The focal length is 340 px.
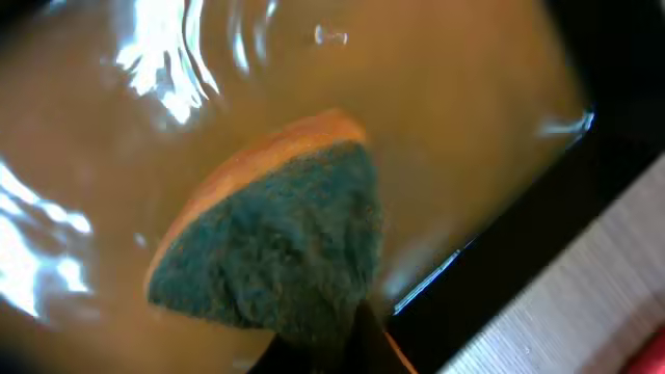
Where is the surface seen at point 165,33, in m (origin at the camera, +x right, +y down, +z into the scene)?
(-0.059, -0.054, 0.118)

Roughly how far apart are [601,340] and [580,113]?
0.475 feet

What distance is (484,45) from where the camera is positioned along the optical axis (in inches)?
5.90

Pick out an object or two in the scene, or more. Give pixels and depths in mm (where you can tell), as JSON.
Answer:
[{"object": "brown liquid", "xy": [447, 94], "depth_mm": 149}, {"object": "close sponge", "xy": [269, 249]}]

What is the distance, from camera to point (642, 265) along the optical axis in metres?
0.21

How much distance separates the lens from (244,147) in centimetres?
13.0

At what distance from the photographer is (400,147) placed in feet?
0.48

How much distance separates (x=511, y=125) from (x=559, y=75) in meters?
0.04

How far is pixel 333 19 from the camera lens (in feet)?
0.43

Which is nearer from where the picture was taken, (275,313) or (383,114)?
(275,313)

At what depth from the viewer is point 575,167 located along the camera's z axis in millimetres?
158

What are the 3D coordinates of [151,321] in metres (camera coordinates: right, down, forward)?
(-0.071, 0.052, 0.131)

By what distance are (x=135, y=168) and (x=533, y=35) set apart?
0.18 m

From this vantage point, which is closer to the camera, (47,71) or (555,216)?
(47,71)

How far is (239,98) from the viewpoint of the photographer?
12.7 cm

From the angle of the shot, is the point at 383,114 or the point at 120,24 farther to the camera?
the point at 383,114

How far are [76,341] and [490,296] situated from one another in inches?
6.34

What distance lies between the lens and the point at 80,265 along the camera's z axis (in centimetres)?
12.2
